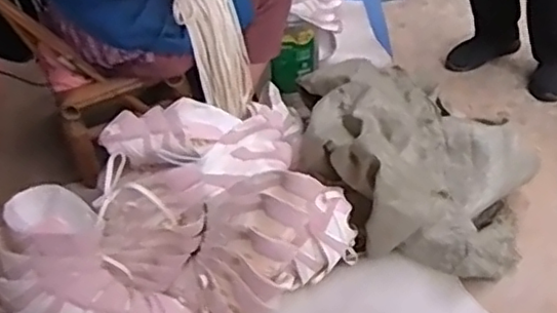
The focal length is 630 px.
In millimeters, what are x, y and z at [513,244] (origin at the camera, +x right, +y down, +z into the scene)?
(477, 178, 1239)

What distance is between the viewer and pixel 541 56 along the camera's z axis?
5.609ft

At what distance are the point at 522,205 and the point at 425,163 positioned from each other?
34.4 centimetres

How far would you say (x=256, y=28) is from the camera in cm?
139.9

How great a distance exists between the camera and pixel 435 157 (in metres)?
1.19

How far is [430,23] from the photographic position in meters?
2.04

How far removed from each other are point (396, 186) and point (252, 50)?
53.7 centimetres

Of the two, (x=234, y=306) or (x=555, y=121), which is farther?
(x=555, y=121)

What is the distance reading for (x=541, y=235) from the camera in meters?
1.26

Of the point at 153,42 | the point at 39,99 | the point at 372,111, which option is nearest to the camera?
the point at 372,111

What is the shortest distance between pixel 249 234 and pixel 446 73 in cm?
102.5

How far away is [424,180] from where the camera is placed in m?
1.11

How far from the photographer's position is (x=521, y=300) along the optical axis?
3.748ft

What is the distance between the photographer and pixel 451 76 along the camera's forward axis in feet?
5.83

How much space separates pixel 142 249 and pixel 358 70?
1.862 ft

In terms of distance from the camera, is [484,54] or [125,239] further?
[484,54]

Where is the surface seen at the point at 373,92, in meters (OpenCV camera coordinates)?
(0.178, -0.116, 1.169)

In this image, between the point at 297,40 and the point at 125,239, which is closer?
the point at 125,239

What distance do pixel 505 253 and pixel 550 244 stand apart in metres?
0.11

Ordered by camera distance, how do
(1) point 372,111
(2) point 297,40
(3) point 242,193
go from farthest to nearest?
(2) point 297,40, (1) point 372,111, (3) point 242,193

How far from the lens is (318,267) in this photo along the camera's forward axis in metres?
1.13

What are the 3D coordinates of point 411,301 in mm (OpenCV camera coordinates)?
(247, 268, 1138)

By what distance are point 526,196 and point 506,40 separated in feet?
2.10
